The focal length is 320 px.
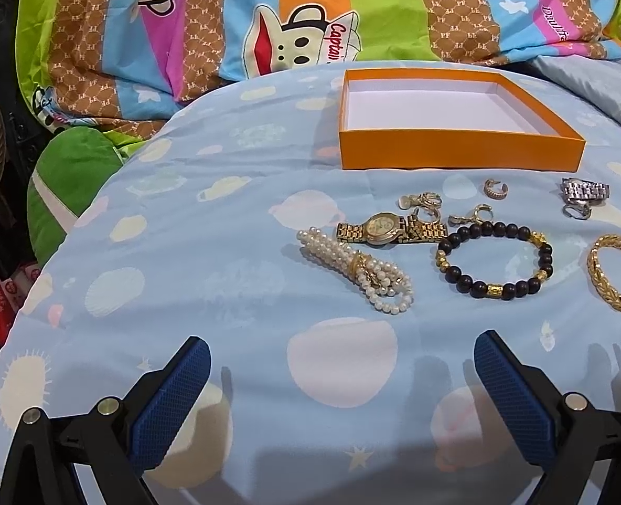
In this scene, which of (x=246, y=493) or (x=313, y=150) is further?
(x=313, y=150)

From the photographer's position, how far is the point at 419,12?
44.9 centimetres

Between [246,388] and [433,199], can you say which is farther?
[433,199]

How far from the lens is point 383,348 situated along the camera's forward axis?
0.132 metres

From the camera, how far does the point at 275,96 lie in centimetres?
39.3

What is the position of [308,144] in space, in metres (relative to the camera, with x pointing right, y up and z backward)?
(-0.003, 0.097, -0.279)

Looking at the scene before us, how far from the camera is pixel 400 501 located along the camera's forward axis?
8.6 centimetres

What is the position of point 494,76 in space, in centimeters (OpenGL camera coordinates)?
(23.2, 22.7, -32.0)

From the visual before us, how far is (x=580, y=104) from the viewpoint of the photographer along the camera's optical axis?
1.028 ft

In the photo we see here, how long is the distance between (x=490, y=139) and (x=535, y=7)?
1.898ft

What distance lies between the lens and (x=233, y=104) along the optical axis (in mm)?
401

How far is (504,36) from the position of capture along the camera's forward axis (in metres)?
0.421

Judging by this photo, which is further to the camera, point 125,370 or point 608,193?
point 608,193

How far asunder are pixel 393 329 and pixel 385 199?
95mm

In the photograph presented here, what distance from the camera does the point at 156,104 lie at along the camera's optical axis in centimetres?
53.3

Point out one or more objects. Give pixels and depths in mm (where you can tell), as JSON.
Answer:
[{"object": "gold watch", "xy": [384, 229], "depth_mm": 176}, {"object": "silver watch", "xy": [583, 188], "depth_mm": 168}, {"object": "pearl bracelet", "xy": [360, 271]}, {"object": "empty orange box", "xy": [460, 152], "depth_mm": 208}, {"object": "black bead bracelet", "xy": [494, 259]}, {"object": "green cushion", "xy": [67, 188], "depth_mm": 438}]

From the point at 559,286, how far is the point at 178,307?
206mm

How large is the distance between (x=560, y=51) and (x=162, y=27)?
0.834m
